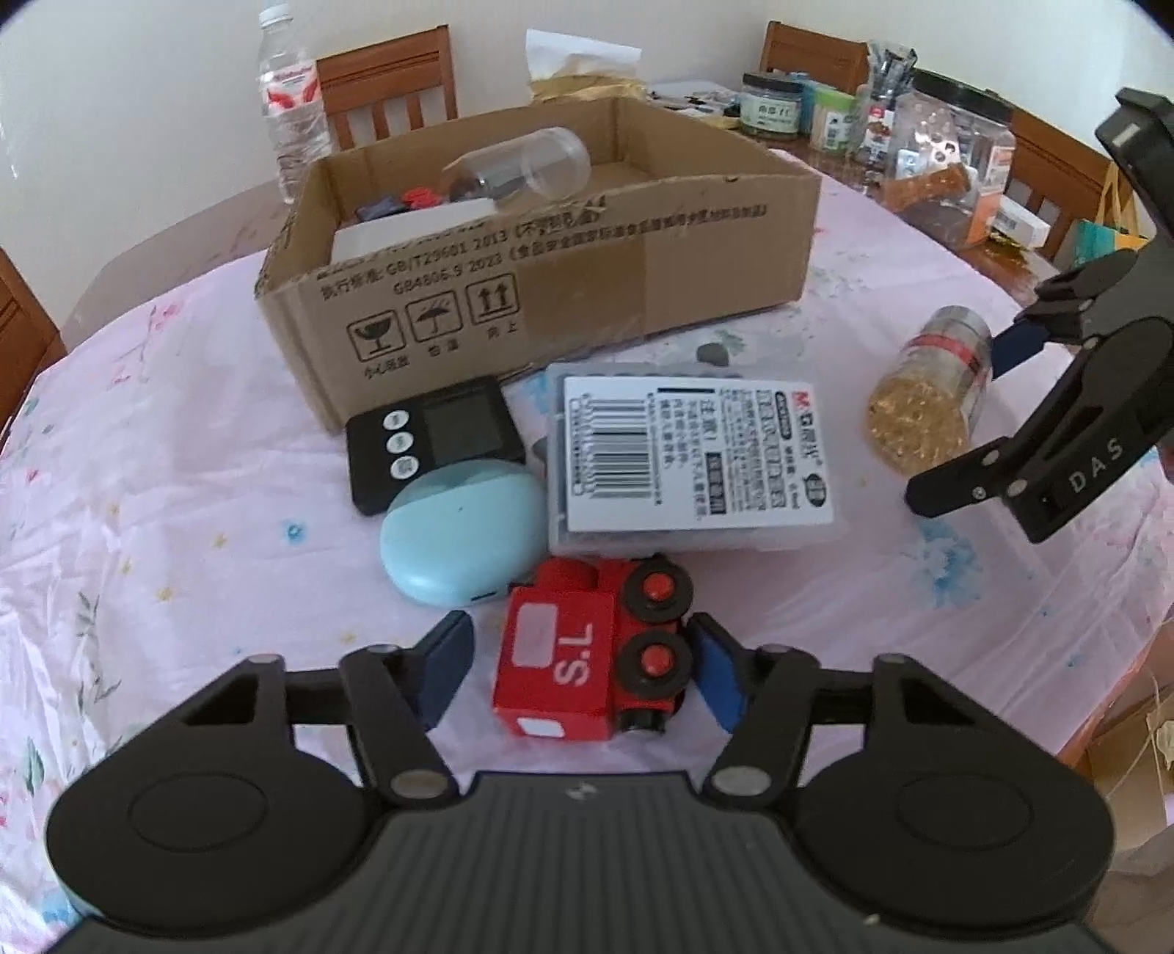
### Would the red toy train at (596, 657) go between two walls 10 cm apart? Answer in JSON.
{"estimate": true}

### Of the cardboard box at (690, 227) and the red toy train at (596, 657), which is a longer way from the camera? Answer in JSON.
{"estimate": "cardboard box"}

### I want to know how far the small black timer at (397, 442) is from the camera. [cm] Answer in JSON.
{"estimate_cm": 20.7}

